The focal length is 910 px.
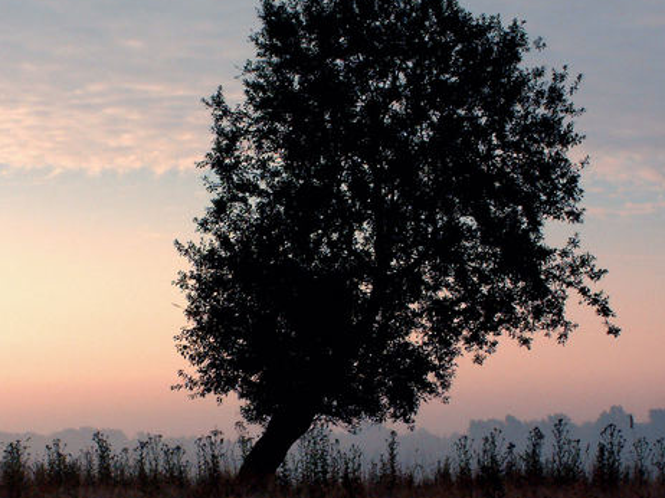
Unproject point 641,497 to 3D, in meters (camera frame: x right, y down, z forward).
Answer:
(5.45, 4.39, 16.11)

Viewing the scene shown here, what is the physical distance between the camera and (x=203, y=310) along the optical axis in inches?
846

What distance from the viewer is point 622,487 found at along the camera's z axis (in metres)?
17.8

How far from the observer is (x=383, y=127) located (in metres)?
20.7

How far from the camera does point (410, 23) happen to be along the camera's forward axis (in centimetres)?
2118

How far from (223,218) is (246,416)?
482 cm

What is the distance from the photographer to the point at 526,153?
70.4ft

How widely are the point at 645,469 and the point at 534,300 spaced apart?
4.51 m

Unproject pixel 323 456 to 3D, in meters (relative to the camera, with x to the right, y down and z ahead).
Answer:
(-0.20, 4.46, 19.32)

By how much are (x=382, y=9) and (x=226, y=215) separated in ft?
19.8

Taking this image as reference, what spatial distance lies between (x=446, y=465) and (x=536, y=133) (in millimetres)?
7960

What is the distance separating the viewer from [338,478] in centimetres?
1900

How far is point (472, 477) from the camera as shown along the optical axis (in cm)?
1911

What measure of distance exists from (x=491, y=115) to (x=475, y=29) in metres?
2.05

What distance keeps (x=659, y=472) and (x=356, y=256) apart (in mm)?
7862

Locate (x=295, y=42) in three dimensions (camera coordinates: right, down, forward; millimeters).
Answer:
(-874, -4885, 21535)

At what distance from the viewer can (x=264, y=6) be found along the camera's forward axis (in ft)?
72.3

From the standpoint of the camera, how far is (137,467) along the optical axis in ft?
66.4
